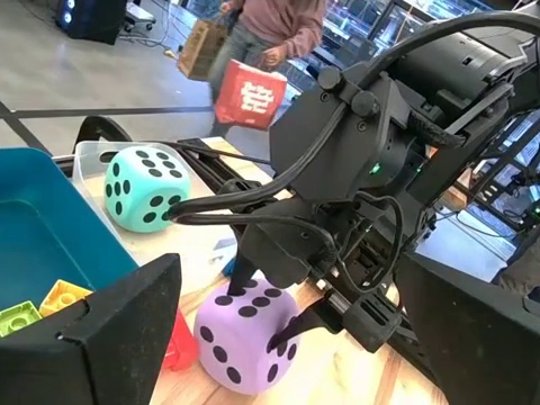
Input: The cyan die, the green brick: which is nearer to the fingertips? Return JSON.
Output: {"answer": "green brick"}
